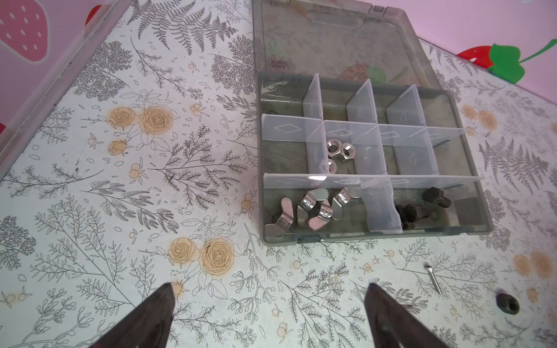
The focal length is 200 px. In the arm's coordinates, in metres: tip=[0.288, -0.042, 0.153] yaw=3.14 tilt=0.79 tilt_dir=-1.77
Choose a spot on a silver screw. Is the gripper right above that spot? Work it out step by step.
Silver screw: at (428, 267)
Going straight down, the gripper lands at: (249, 264)
Error right in the picture ~ 0.238 m
Error up in the picture ~ -0.009 m
Picture right, in the arm's axes = (cos(yaw), sin(yaw)) = (cos(3.14), sin(3.14)) = (-1.000, 0.002)
Picture up, in the arm's axes = (-sin(yaw), cos(yaw)) = (-0.002, -1.000)
Move = error right * picture right + error up * picture up = 0.238 * (-1.000, 0.002) + (-0.009) * (-0.002, -1.000) = (-0.238, 0.009) m
Goal = tip + move = (0.288, -0.042) + (-0.238, 0.009) = (0.050, -0.033) m
Distance to move = sqrt((-0.238)**2 + 0.009**2) = 0.238 m
Lined up (within 0.02 m)? 0.238 >= 0.02, so no
